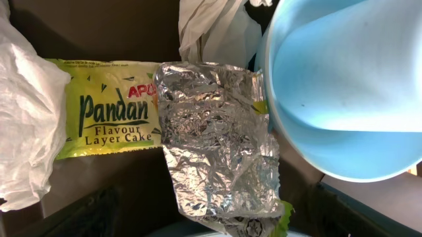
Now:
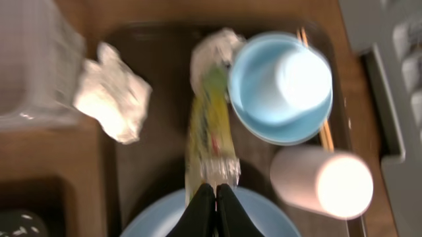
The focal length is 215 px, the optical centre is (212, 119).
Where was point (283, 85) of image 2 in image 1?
out of view
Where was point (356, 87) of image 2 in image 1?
out of view
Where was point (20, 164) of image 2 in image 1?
out of view
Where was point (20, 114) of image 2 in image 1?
out of view
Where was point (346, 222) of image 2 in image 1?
out of view
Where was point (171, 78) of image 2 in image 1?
[139, 40]
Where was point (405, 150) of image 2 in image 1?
out of view
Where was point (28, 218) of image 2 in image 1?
out of view
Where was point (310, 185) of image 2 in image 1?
out of view
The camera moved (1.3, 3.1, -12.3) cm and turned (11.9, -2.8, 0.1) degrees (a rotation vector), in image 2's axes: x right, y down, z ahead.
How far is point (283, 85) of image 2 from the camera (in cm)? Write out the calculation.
In image 1: out of view, so can't triangulate
Depth ≈ 18.8 cm
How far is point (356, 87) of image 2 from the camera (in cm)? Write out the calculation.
In image 1: out of view, so can't triangulate
Depth ≈ 29.8 cm
